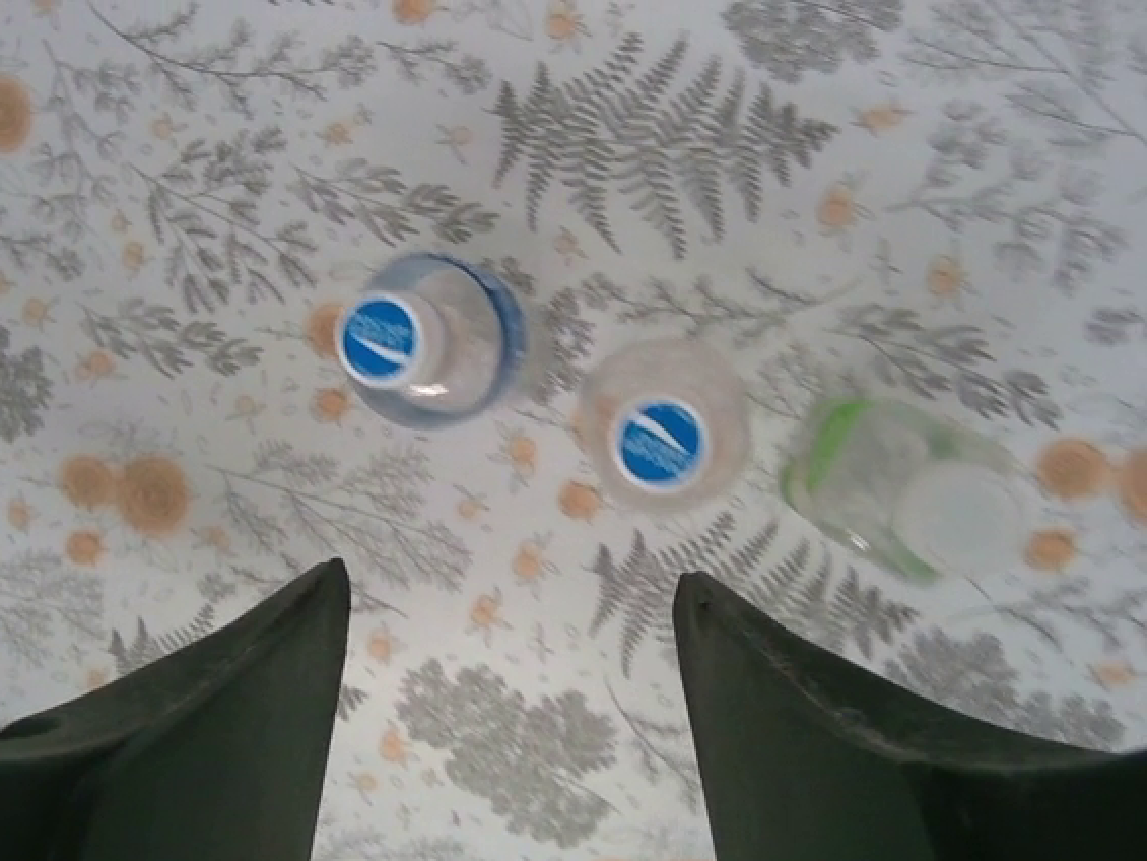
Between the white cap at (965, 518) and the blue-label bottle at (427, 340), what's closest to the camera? the blue-label bottle
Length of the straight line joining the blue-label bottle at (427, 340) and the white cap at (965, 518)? 272 millimetres
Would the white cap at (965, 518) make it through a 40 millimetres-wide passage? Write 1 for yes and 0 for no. 0
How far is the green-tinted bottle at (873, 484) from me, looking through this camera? 380 millimetres
